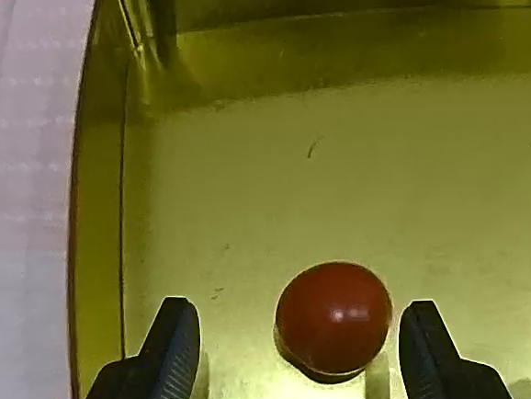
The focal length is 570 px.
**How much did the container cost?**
I can't tell the container's price from the photo.

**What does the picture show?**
A small, shiny red round object sits in a gold-coloured metallic container between two black gripper fingers.

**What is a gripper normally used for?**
Grasping and holding objects

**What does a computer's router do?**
A router directs data between a local network and other networks, such as the internet.

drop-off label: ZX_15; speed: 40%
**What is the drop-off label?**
The drop-off label is ZX_15.

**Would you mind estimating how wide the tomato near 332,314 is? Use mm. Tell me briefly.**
My estimate is 31 millimetres.

